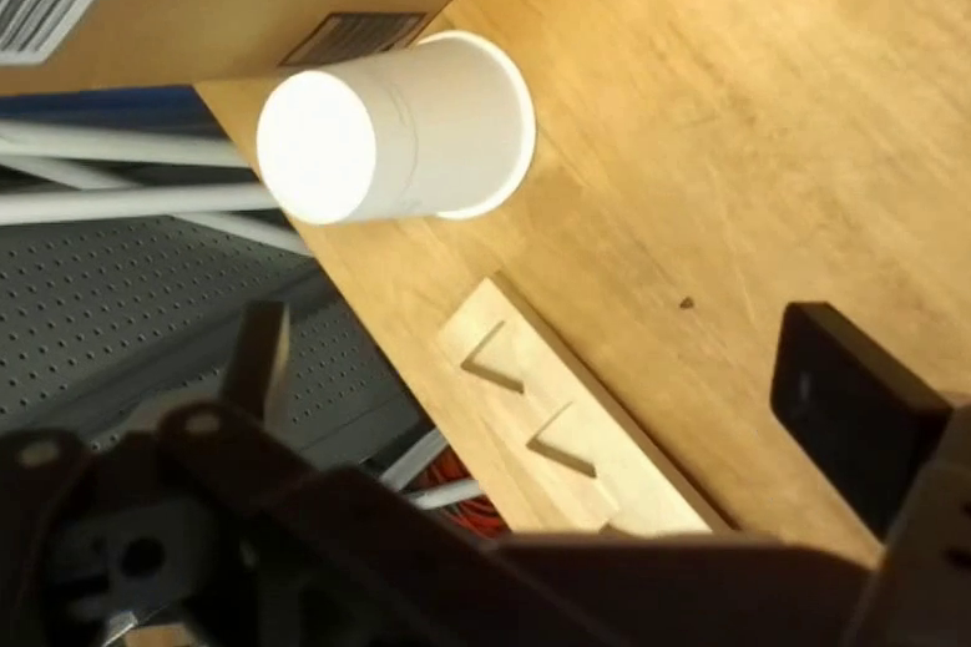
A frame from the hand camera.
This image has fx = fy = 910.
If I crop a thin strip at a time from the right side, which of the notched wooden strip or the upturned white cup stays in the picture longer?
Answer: the upturned white cup
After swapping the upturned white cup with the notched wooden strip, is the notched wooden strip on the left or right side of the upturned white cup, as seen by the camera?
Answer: left
